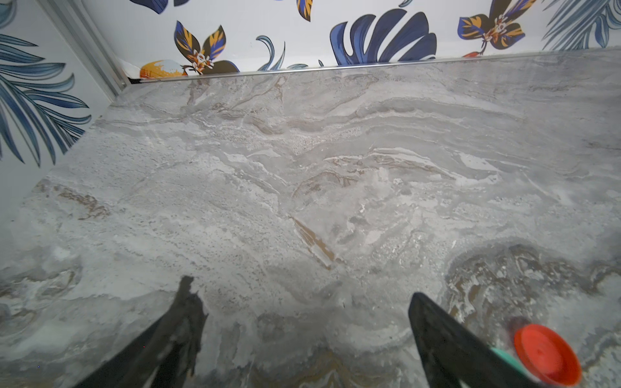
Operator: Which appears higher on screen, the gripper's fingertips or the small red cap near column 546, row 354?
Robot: The gripper's fingertips
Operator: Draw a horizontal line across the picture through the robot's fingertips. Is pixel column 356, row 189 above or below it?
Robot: Above
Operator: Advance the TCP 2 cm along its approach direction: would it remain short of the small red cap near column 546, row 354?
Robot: No
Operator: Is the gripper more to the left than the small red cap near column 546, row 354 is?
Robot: Yes
